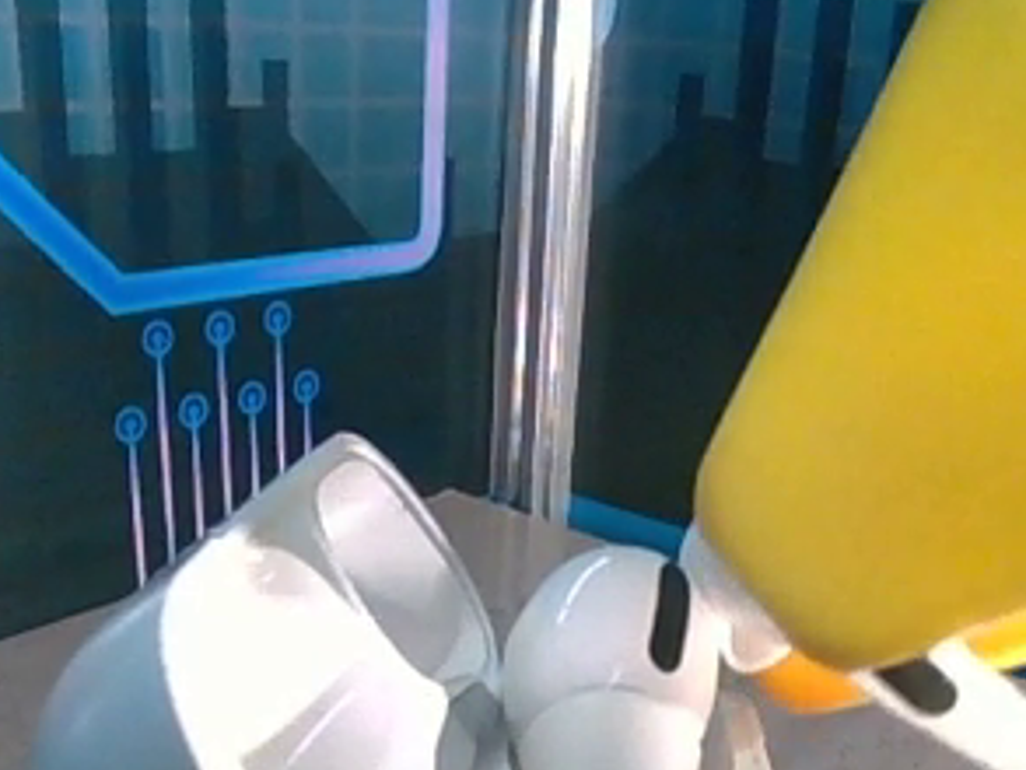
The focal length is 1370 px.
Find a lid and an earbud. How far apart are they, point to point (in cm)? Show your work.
Lid: pixel (253, 757), depth ≈ 5.8 cm
Earbud: pixel (611, 652), depth ≈ 8.9 cm
Offset in the image plane ≈ 1.6 cm
Depth offset = 8.9 - 5.8 = 3.1 cm
Straight-line distance = √(offset in the image plane² + depth offset²) = √(1.6² + 3.1²) = 3.5 cm
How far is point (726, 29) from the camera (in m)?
0.730
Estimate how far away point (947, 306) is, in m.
0.068
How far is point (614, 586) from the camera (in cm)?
9.2
